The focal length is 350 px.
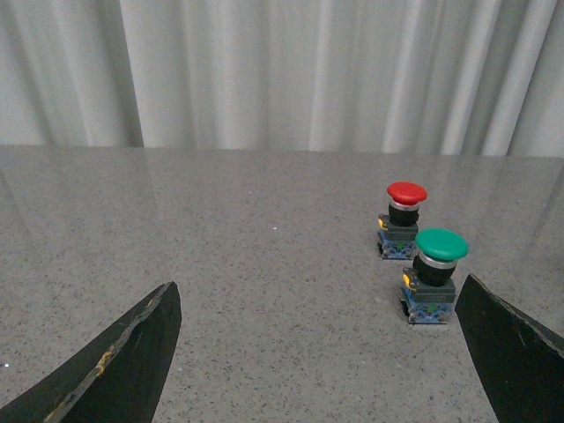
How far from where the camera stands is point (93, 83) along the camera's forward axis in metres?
0.63

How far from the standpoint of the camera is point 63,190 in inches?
20.58

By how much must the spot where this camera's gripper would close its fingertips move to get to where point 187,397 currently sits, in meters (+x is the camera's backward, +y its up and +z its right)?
(-0.134, -0.104, -0.074)

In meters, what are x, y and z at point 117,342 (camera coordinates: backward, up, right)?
(-0.072, -0.026, -0.034)

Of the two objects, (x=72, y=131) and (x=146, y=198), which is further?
(x=72, y=131)

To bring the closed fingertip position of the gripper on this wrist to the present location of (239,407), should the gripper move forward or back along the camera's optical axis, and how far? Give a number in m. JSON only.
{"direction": "forward", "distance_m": 0.128}

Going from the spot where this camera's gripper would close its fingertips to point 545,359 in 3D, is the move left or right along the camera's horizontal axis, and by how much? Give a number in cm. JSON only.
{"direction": "right", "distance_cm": 4.3}

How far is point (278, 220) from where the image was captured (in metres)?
0.45

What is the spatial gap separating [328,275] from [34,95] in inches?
26.69

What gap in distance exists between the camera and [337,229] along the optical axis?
0.43m

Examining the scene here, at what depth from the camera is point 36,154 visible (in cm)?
66.6

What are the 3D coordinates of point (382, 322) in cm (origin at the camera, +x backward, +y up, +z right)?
(-29.6, -8.9, 8.5)

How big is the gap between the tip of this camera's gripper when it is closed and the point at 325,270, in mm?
260

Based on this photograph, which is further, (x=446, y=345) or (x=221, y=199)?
(x=221, y=199)

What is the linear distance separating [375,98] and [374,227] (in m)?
0.32

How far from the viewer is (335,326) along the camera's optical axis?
291 mm

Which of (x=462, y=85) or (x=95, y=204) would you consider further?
(x=462, y=85)

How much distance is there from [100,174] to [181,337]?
40.5 cm

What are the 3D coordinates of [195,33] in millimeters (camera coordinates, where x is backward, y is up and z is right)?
(-605, 317, -150)

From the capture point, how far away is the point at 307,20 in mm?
578

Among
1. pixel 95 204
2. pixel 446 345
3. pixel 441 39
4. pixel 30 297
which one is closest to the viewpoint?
pixel 446 345

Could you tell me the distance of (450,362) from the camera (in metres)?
0.26

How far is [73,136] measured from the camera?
0.71 m

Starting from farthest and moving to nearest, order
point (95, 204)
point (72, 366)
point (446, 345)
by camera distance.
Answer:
1. point (95, 204)
2. point (446, 345)
3. point (72, 366)

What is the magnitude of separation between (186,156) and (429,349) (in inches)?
20.89

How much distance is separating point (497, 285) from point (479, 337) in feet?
0.98

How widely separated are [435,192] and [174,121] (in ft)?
1.58
